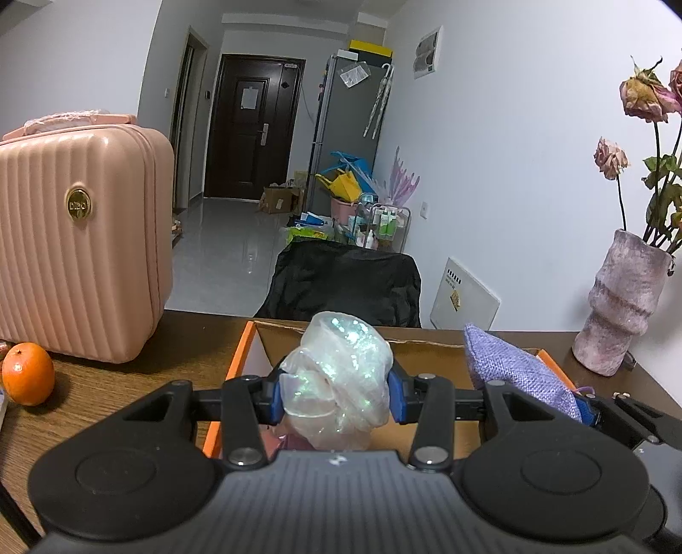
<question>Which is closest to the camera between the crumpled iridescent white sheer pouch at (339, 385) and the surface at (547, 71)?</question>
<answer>the crumpled iridescent white sheer pouch at (339, 385)</answer>
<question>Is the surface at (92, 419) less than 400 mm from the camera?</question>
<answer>yes</answer>
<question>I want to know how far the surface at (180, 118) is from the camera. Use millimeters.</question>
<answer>about 2868 mm</answer>
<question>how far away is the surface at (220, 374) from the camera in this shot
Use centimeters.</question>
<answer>about 30.7 cm</answer>
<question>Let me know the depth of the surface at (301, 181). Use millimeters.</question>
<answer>about 4216 mm</answer>
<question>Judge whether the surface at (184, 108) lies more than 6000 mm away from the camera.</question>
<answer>no</answer>
